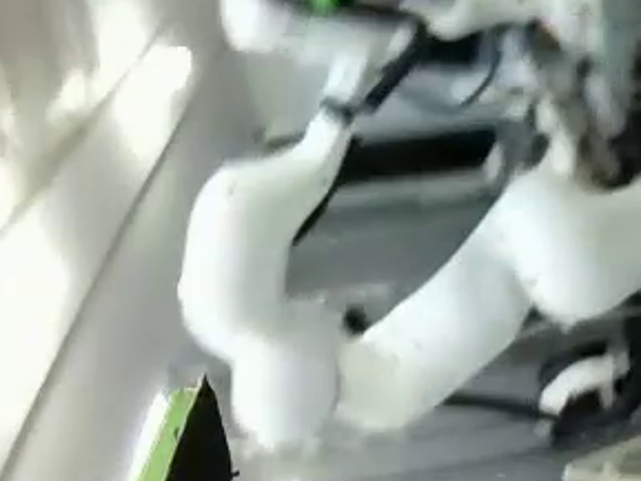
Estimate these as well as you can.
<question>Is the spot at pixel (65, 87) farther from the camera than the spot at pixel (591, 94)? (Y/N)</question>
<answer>Y</answer>
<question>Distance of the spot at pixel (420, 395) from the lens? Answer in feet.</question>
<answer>2.8 feet</answer>
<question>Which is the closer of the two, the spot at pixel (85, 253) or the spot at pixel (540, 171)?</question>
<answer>the spot at pixel (540, 171)</answer>
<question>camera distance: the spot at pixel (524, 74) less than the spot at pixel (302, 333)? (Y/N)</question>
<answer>N</answer>
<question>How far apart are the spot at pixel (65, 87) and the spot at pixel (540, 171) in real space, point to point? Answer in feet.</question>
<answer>9.2 feet</answer>
